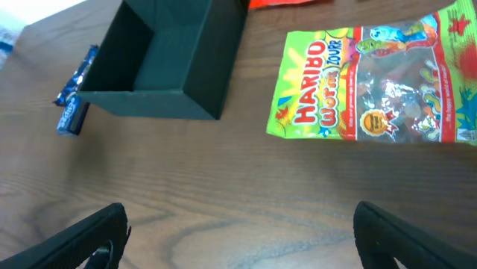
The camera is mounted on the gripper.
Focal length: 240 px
**Question:** right shift needed to reach the gummy packet near x=376, y=84?
**Answer:** Yes

**Question:** Does the TCP fall short of the gummy packet near x=376, y=84 after 380 mm along its heading?
**Answer:** No

